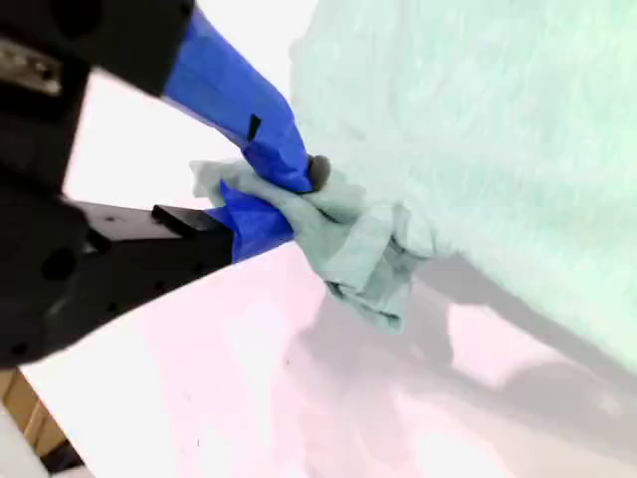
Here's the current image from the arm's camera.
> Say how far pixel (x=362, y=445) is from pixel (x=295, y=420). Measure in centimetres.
I'd say 3.2 centimeters.
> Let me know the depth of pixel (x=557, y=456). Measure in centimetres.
That's 11.4 centimeters.
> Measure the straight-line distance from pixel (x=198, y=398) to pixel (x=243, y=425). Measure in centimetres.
I'd say 3.3 centimeters.
